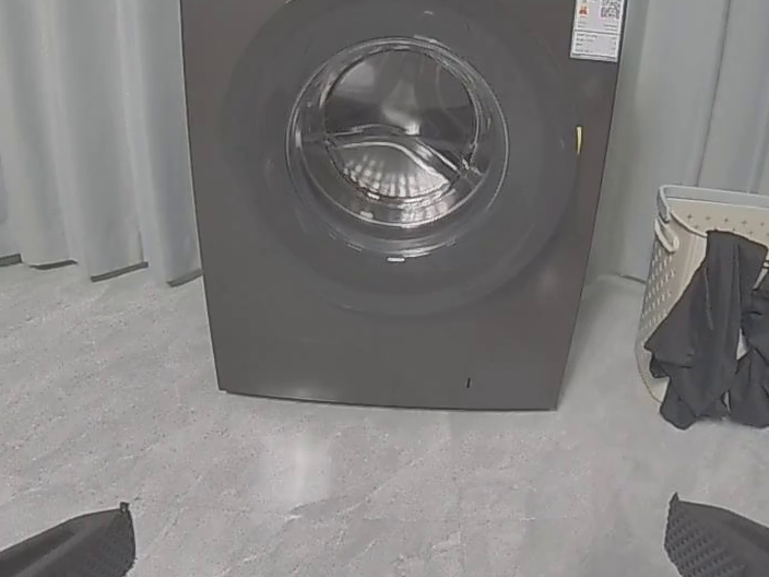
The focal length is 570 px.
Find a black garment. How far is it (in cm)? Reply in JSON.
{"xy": [698, 338], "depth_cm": 83.6}
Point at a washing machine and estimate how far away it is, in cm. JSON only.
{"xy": [400, 30], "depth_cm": 71.0}
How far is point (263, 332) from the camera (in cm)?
89.8
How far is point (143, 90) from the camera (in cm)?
113.9
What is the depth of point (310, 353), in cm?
91.0
